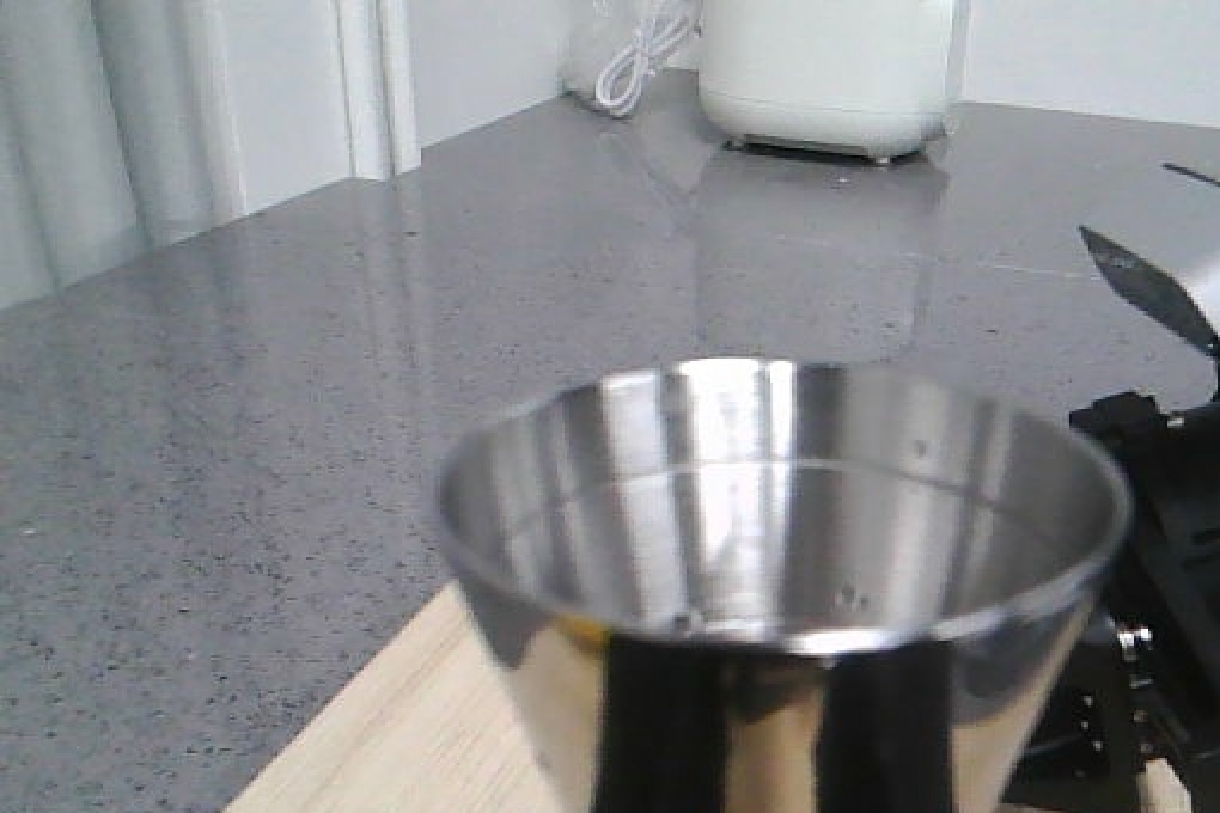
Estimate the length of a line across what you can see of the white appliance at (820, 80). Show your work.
True span ≈ 21.1 cm
Edge pixels: (699, 80), (960, 80)
Span in pixels = 960 - 699 = 261 px
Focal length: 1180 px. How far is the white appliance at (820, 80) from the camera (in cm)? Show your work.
Distance from the camera = focal length * true span / span in pixels = 1180 * 21.1 / 261 = 95.4 cm
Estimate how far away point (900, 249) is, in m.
0.759
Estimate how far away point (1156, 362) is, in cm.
61.3
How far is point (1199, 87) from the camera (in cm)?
120.1
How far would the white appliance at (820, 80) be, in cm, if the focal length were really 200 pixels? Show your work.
Distance from the camera = focal length * true span / span in pixels = 200 * 21.1 / 261 = 16.2 cm
